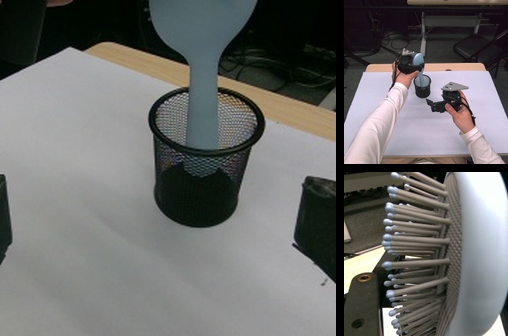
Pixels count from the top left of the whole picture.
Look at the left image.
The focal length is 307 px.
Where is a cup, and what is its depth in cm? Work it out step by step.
Pixel: (207, 173)
Opposite edges: (155, 157), (248, 157)
Size in pixels = 248 - 155 = 93 px
Real size ≈ 7.2 cm
Distance from the camera = focal length * real size / size in pixels = 307 * 7.2 / 93 = 23.8 cm
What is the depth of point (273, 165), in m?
0.333
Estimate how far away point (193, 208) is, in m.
0.267
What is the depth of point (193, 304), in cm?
23.5
